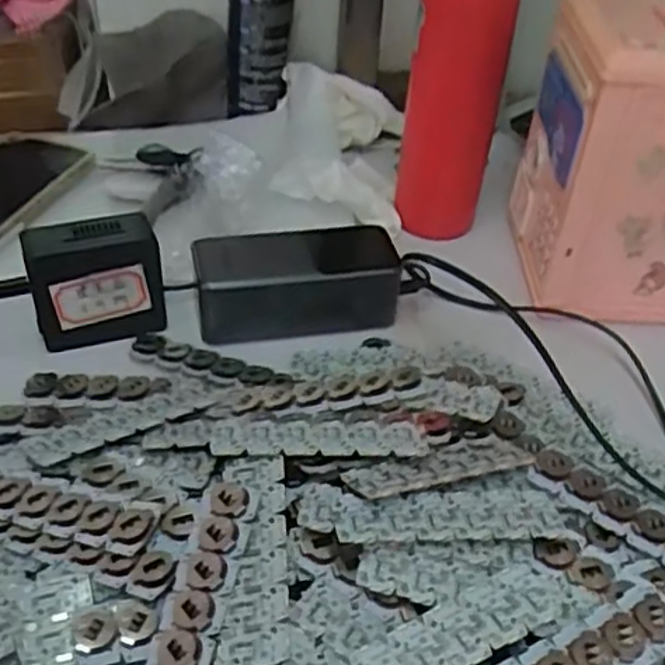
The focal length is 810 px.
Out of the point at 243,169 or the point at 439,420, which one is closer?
the point at 439,420

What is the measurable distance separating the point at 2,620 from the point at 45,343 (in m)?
0.199

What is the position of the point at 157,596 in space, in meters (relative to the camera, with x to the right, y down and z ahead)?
(-0.078, 0.117, 0.354)

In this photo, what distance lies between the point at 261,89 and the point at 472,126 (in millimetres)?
216

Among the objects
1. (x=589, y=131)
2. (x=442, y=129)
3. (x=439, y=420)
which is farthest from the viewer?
(x=442, y=129)

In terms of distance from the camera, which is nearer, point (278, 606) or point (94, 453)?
point (278, 606)

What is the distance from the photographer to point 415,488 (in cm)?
38.6

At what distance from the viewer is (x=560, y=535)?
0.380 m

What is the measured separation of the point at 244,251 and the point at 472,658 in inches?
12.10

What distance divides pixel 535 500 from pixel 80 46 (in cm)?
57.8

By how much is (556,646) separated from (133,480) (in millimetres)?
213

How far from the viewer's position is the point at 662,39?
474mm

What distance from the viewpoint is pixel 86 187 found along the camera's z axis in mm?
634

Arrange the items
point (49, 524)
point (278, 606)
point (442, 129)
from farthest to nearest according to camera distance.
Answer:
point (442, 129) > point (49, 524) > point (278, 606)

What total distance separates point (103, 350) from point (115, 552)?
0.575 ft

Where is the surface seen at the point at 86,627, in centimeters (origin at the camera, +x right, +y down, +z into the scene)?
(-10.6, 12.7, 34.2)

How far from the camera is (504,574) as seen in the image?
0.358 meters

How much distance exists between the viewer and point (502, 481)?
40.7cm

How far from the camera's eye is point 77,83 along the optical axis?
746 millimetres

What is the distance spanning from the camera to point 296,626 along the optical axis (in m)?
0.340

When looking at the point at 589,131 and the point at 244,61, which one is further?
the point at 244,61

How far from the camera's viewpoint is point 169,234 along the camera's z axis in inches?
22.38

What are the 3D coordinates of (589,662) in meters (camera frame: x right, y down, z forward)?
(0.107, 0.137, 0.332)
